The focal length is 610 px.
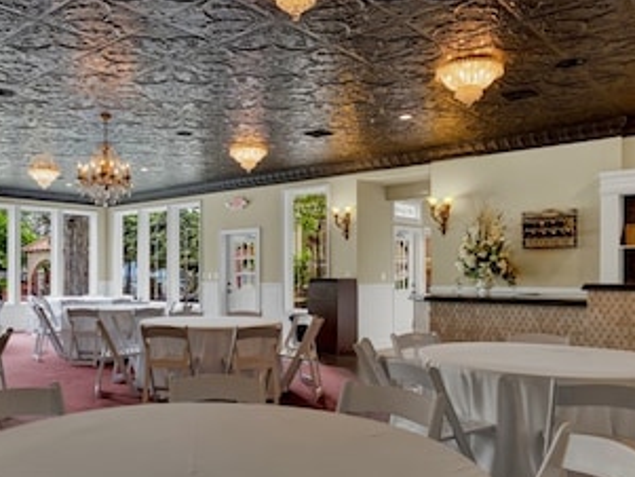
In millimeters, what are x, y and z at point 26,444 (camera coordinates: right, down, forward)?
(-854, 604, 1650)

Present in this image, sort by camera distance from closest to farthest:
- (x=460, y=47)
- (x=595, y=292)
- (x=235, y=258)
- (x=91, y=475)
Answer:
(x=91, y=475)
(x=460, y=47)
(x=595, y=292)
(x=235, y=258)

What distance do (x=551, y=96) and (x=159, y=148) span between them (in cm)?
476

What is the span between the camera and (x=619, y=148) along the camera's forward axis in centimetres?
759

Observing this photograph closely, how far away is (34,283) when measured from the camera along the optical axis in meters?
12.4

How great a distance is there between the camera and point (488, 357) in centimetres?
379

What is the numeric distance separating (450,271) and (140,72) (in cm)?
522

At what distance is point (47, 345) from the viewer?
9669 millimetres

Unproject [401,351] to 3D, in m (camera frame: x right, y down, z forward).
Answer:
(0.60, 0.86, 4.73)

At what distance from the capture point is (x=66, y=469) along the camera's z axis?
1461 millimetres

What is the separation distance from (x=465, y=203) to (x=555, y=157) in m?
1.23

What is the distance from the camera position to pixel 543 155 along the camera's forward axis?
26.4 feet

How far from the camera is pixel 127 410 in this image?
2136mm

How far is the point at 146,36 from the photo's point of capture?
14.2ft

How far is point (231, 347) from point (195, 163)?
4784mm

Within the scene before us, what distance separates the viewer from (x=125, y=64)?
4.87 m

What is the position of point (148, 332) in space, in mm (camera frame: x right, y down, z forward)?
(-1480, 818, 5091)

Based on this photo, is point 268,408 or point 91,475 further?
point 268,408

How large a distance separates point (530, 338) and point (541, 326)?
1511mm

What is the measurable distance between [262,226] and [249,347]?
5744 millimetres

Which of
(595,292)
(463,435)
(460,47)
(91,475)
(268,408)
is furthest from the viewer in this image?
(595,292)

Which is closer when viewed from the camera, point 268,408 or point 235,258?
point 268,408

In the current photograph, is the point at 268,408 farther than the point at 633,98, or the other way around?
the point at 633,98
